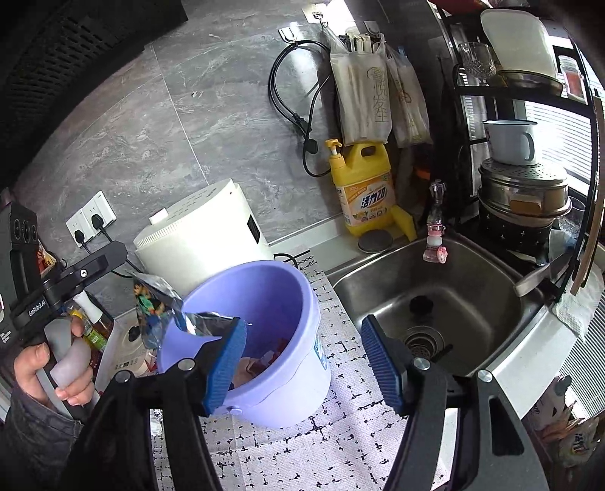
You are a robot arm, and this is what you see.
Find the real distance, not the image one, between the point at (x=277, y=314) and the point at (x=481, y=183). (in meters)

Around 0.476 m, point to point.

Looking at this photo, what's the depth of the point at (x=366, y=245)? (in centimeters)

52.2 cm or so.

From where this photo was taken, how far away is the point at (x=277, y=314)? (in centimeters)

It's about 32.3 cm away.

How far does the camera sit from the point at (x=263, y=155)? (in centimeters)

The depth is 48.4 cm.

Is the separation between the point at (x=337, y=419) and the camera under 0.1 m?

No.

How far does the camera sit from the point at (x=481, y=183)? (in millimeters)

It's about 361 mm away.

